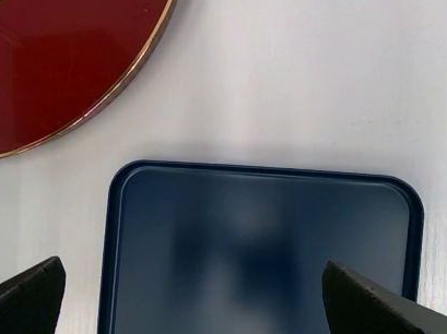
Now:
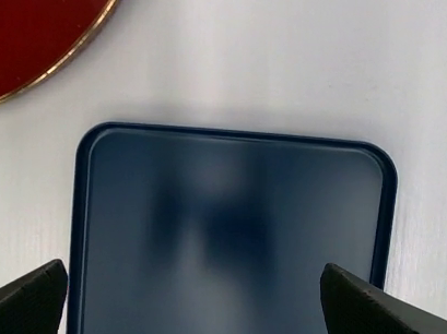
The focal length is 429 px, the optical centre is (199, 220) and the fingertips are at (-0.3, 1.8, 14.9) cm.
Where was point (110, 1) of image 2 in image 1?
[143, 51]
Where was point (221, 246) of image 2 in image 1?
[248, 281]
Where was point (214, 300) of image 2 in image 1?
out of view
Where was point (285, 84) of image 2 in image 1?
[310, 122]
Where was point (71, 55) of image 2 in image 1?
[106, 99]
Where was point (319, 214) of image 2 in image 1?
[346, 248]
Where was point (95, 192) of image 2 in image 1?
[126, 227]
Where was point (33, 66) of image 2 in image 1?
[72, 110]
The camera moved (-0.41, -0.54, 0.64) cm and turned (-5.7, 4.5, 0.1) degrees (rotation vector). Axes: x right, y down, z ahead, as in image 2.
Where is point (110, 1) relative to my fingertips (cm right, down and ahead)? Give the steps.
In image 1: (143, 51)
Lens distortion: small
Corrected for the turn = (143, 51) rotated by (5.7, -4.5, -0.1) degrees = (104, -3)
Shift in x = 104 - 110 = -6 px, too small to triangulate
Depth by eye ≈ 22.7 cm
Right of the camera = (x - centre x) · depth / focal length = (110 - 199) · 22.7 / 429 = -4.7 cm
Down from the camera = (y - centre y) · depth / focal length = (1 - 220) · 22.7 / 429 = -11.6 cm
Offset = (right, down, depth) - fingertips = (-4.7, -11.6, 22.7) - (-0.3, 1.8, 14.9) = (-4.4, -13.4, 7.8) cm
Is that point where the fingertips would close? no
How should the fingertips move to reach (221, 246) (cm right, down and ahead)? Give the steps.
In image 1: (248, 281)
Lens distortion: small
Corrected for the turn = (248, 281) rotated by (5.7, -4.5, -0.1) degrees = (214, 238)
Shift in y = 238 - 246 = -8 px, too small to triangulate
Depth by eye ≈ 26.0 cm
Right of the camera = (x - centre x) · depth / focal length = (221 - 199) · 26.0 / 429 = 1.3 cm
Down from the camera = (y - centre y) · depth / focal length = (246 - 220) · 26.0 / 429 = 1.6 cm
Offset = (right, down, depth) - fingertips = (1.3, 1.6, 26.0) - (-0.3, 1.8, 14.9) = (1.6, -0.2, 11.1) cm
Is that point where the fingertips would close? no
